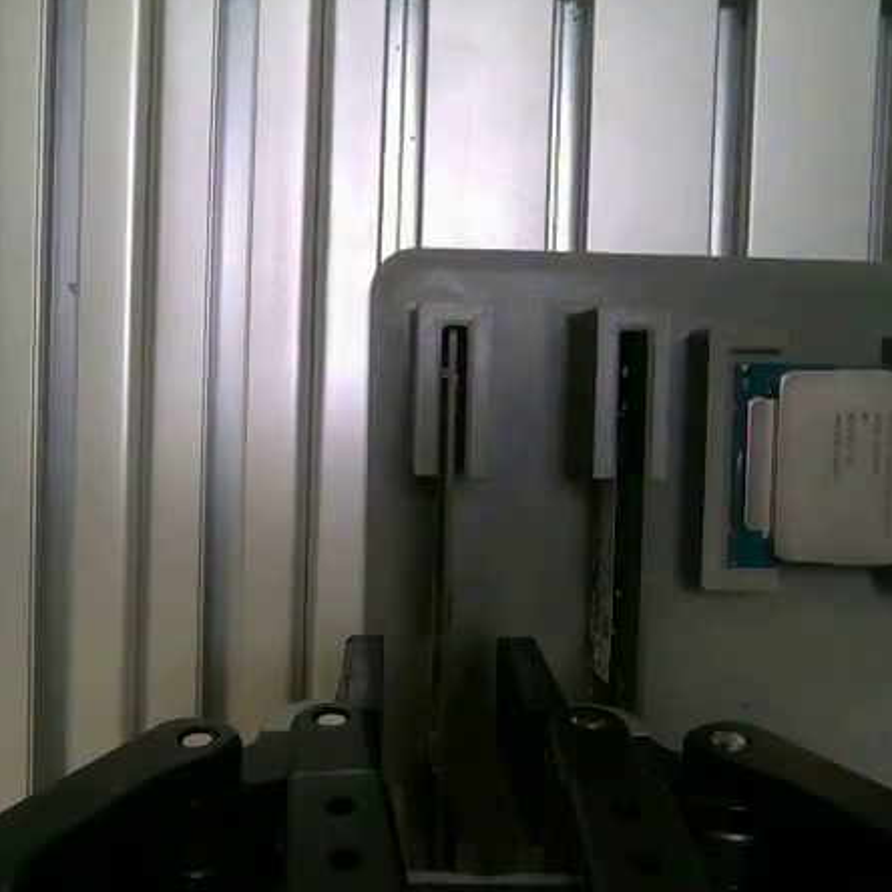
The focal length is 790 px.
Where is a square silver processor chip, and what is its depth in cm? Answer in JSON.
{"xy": [858, 430], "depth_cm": 17.1}
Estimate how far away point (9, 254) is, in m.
0.19
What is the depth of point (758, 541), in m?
0.17
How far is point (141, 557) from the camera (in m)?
0.19
